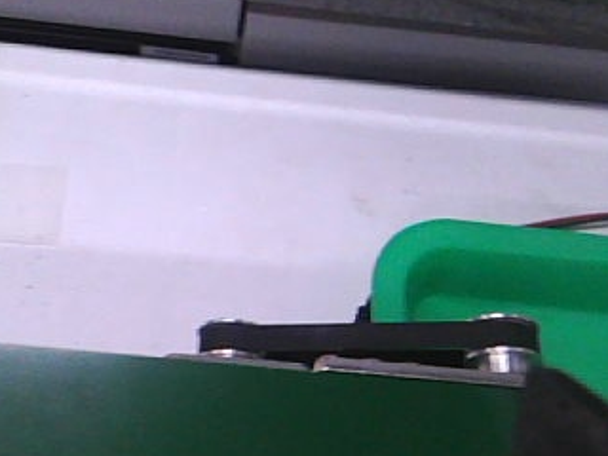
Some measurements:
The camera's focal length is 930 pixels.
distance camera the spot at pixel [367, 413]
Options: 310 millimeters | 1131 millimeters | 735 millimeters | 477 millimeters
310 millimeters
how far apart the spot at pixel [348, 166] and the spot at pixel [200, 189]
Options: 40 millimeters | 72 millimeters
72 millimeters
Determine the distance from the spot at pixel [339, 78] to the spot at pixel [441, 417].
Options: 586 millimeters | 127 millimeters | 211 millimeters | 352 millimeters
211 millimeters
